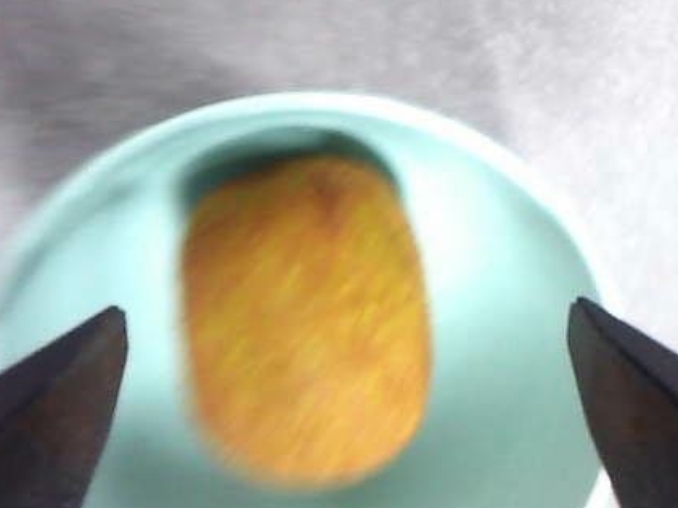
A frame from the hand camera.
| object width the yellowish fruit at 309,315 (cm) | 5 |
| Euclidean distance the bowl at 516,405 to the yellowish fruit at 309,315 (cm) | 8 |
